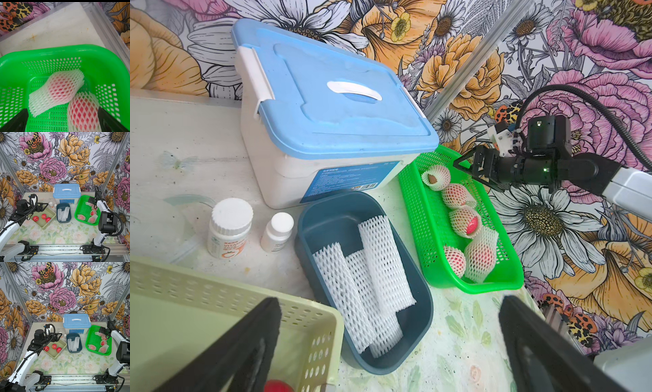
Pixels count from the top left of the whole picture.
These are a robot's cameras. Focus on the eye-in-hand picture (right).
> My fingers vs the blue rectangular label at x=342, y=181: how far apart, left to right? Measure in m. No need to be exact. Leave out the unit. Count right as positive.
-0.09
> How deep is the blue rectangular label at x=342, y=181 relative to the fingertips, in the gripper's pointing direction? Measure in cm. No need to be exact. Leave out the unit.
30
